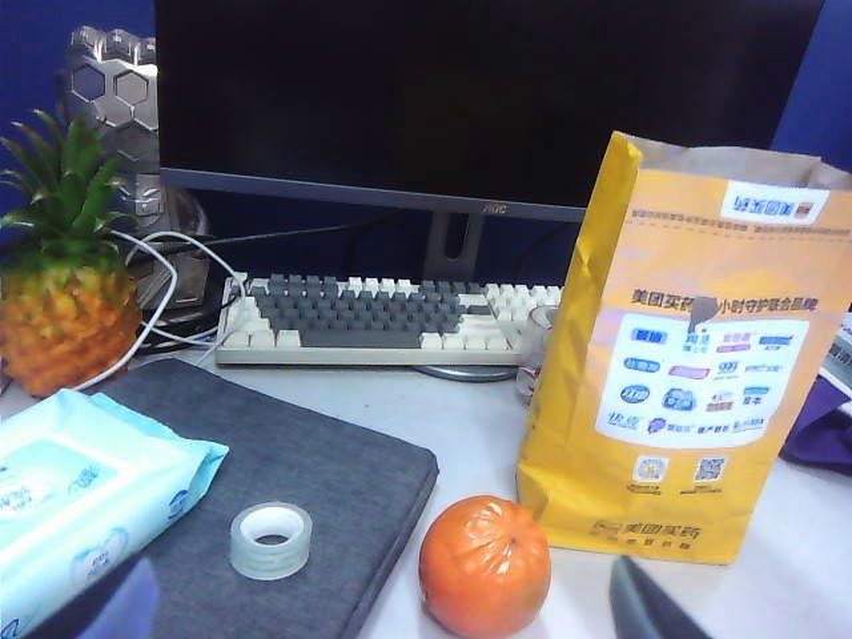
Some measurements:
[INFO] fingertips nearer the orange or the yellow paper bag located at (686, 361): The orange.
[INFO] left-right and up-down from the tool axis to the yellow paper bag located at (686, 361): 14.9 cm to the right, 10.8 cm down.
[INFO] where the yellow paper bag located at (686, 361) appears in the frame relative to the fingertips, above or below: Above.
